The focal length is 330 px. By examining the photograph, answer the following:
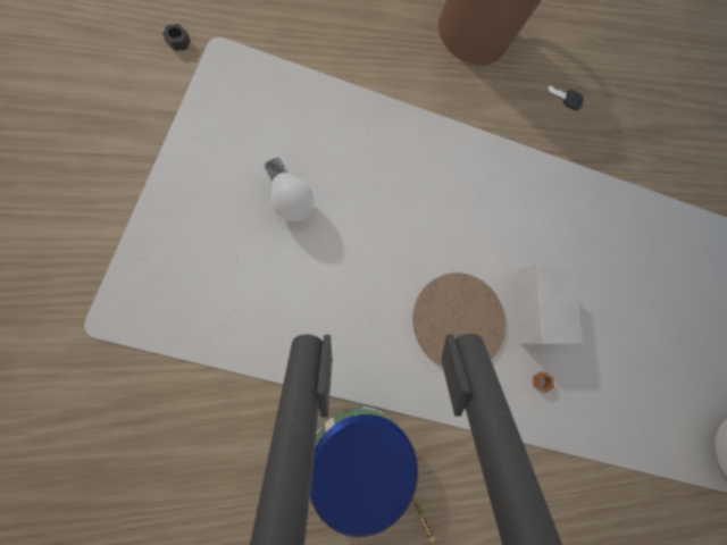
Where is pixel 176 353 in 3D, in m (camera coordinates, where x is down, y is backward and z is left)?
(0.066, -0.271, 0.152)

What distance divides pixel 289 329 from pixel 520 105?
35.3 cm

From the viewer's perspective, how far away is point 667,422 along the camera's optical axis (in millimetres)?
335

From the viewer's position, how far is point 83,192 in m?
0.28

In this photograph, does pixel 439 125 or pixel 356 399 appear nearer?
pixel 356 399

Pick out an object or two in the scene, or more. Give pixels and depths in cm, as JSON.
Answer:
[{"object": "key", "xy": [568, 98], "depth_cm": 38.7}, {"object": "bulb", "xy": [289, 192], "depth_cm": 27.3}, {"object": "can", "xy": [362, 472], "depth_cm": 24.8}, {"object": "nut", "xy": [548, 382], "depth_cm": 31.7}, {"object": "coaster", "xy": [458, 313], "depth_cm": 31.4}, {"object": "bolt", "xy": [424, 521], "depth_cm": 27.7}]

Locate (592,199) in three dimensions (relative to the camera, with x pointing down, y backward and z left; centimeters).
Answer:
(-8.1, -36.9, -25.3)

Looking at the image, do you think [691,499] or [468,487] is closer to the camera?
[468,487]

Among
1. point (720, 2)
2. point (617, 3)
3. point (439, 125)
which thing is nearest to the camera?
point (439, 125)

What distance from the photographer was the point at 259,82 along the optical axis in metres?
0.33

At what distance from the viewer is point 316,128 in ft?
1.08

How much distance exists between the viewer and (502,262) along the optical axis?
0.34 m

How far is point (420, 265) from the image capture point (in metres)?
0.32

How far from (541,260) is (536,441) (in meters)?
0.17

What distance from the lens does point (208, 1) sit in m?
0.34

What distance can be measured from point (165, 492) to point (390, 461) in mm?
173

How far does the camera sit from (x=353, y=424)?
0.25 metres

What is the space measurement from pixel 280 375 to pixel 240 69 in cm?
29.3
